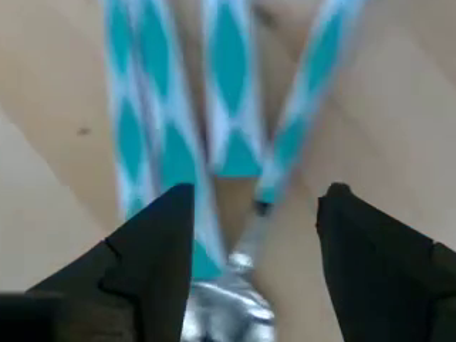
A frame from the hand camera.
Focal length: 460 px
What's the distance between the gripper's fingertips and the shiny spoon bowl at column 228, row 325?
around 5.2 centimetres
